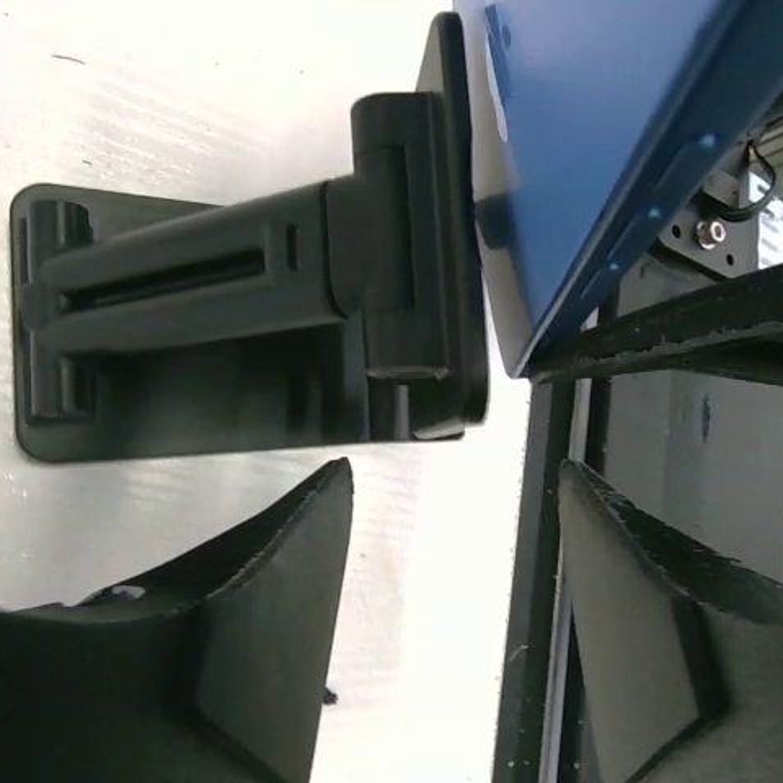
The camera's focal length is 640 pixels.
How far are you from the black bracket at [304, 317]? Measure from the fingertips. I'd put it at 58 mm.
